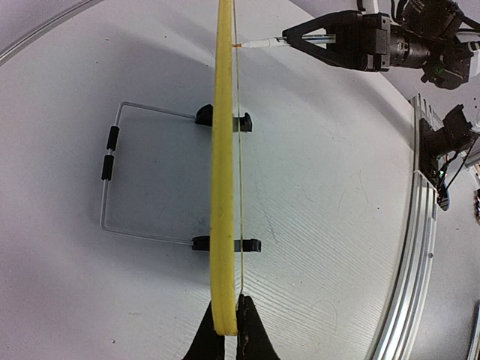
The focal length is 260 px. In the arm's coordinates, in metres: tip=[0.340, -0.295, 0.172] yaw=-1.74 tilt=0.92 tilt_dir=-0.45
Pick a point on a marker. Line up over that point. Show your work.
Marker: at (316, 39)
Going straight down, the gripper lands at: (178, 291)
Error right in the picture ≈ 0.100 m
Error up in the picture ≈ 0.239 m
Picture right, in the arm's axes = (cos(yaw), sin(yaw)) = (cos(-1.74), sin(-1.74)) = (-0.168, -0.986)
Picture up, in the arm's axes = (-sin(yaw), cos(yaw)) = (0.986, -0.168)
Move = error right · picture right + error up · picture up = 0.100 · (-0.168, -0.986) + 0.239 · (0.986, -0.168) = (0.219, -0.139) m
Goal = tip + move = (0.340, -0.295) + (0.219, -0.139) = (0.559, -0.434) m
Length of the move = √(0.219² + (-0.139)²) = 0.259 m
Lined up already (within 0.02 m)? 0.259 ≥ 0.02, so no
